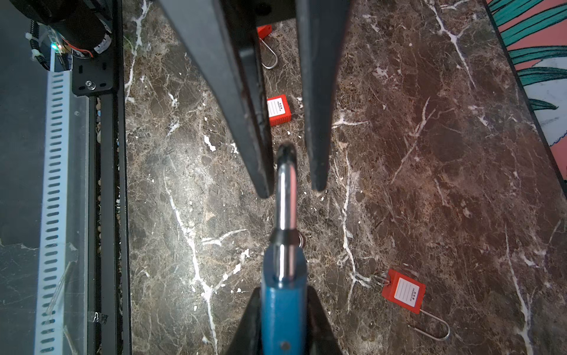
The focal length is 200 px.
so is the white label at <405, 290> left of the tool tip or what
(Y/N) N.
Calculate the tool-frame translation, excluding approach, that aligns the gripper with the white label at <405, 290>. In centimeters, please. You'd move 17.7cm right and 16.4cm down.
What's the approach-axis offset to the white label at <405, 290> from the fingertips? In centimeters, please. Roughly 12.3cm.
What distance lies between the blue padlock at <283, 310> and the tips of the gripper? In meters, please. Close to 0.039m.
